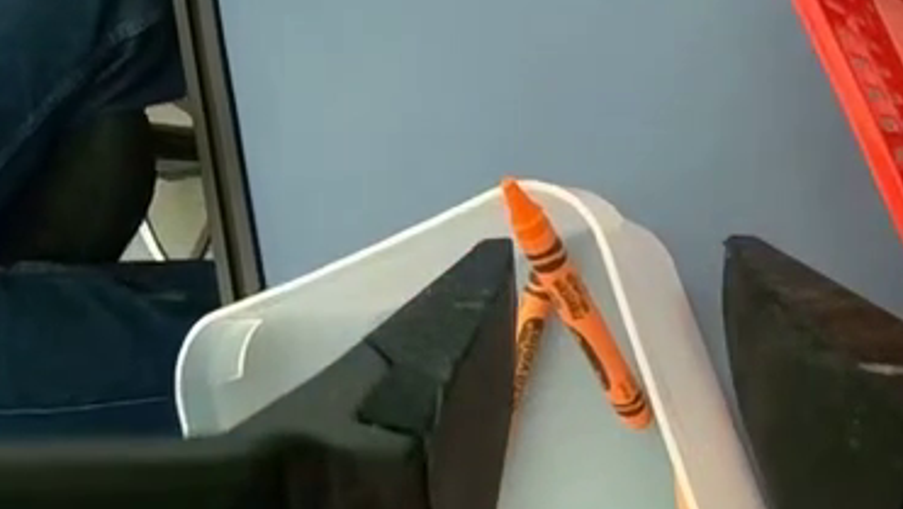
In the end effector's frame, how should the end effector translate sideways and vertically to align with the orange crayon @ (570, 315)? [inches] Move 0.3 in left and 1.9 in down.
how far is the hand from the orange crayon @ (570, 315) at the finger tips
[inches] My estimate: 3.2 in.
